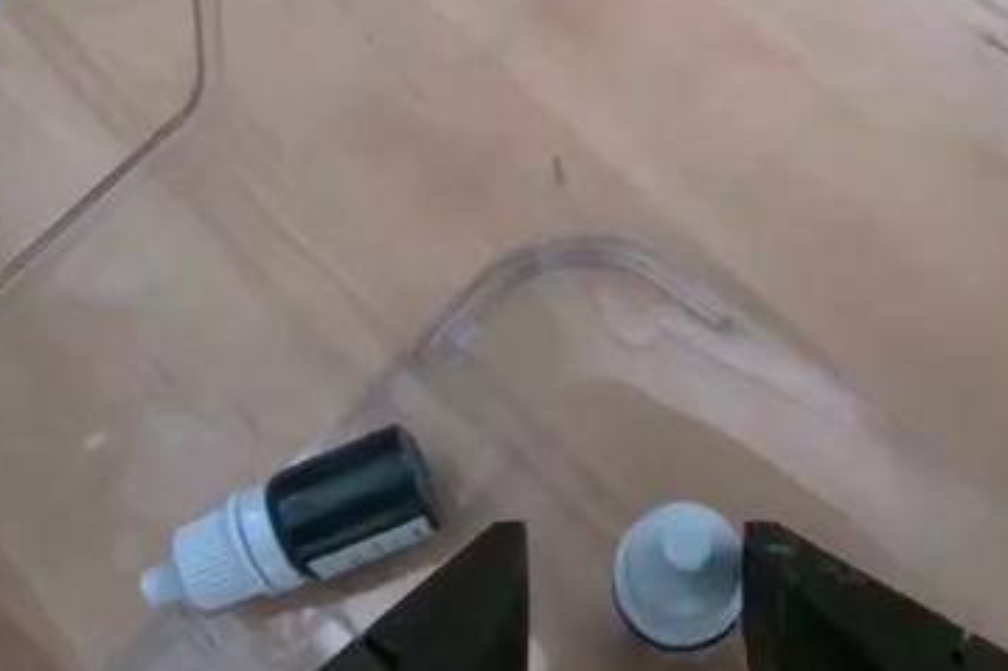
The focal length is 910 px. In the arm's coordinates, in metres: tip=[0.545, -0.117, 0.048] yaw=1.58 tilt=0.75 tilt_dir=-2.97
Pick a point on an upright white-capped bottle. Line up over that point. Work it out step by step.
Upright white-capped bottle: pixel (680, 576)
Going straight down, the gripper lands at: (648, 567)
Error right in the picture ≈ 0.004 m
Error up in the picture ≈ -0.001 m
Picture right, in the arm's axes = (cos(yaw), sin(yaw)) = (cos(1.58), sin(1.58)) = (-0.009, 1.000)
Picture up, in the arm's axes = (-sin(yaw), cos(yaw)) = (-1.000, -0.009)
Move = error right × picture right + error up × picture up = 0.004 × (-0.009, 1.000) + (-0.001) × (-1.000, -0.009) = (0.001, 0.004) m
New position = tip + move = (0.545, -0.117) + (0.001, 0.004) = (0.546, -0.113) m
Length of the move = √(0.001² + 0.004²) = 0.004 m
Lined up before the move (within 0.02 m)? 0.004 < 0.02, so yes
